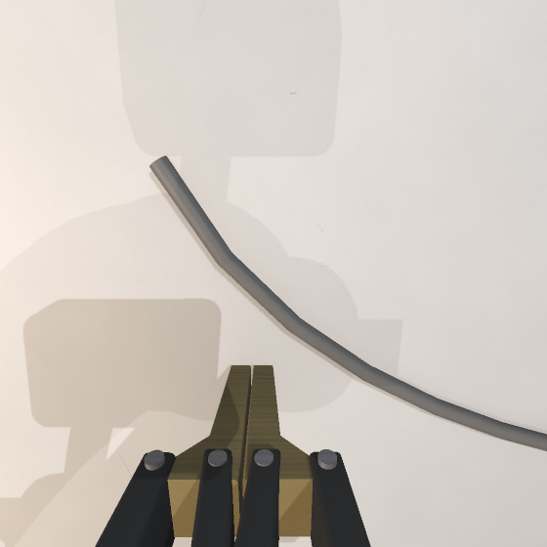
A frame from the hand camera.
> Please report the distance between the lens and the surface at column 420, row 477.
14.4cm
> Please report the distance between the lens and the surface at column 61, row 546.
16.0cm
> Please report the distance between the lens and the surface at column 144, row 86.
10.1cm
